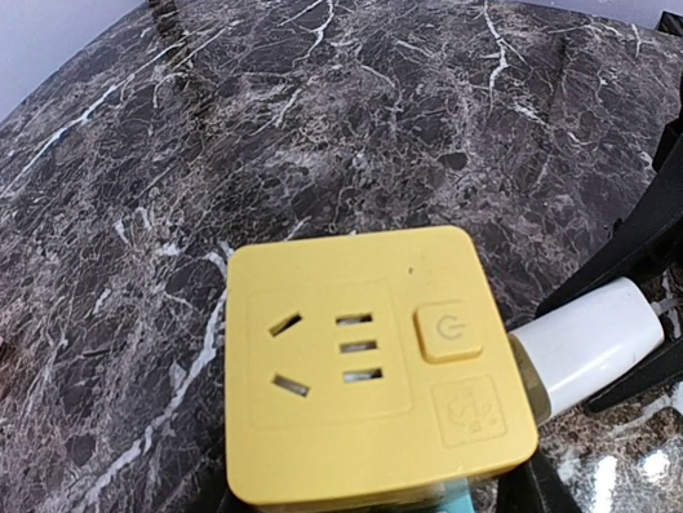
Tell me the distance from the viewpoint to the spot at <225, 113>.
A) 31 centimeters
B) 118 centimeters
C) 48 centimeters
D) 75 centimeters
Answer: A
How far is the spot at <604, 3> from me, looking through this camera?
A) 214 centimeters
B) 124 centimeters
C) 41 centimeters
D) 72 centimeters
Answer: C
What's the range from the camera to the spot at <603, 226>?
A) 21 centimeters
B) 48 centimeters
C) 32 centimeters
Answer: A
The spot at <71, 390> vs the spot at <402, 337>: how much deeper into the scene is the first?
A) 9 centimeters
B) 42 centimeters
C) 4 centimeters
D) 20 centimeters
Answer: A
Does the spot at <328, 53> fall at a range of less than 21 centimeters from the camera?
A) No
B) Yes
Answer: A
What depth would a depth sensor at the camera report for the spot at <323, 334>?
A) 9 centimeters
B) 16 centimeters
C) 29 centimeters
Answer: A
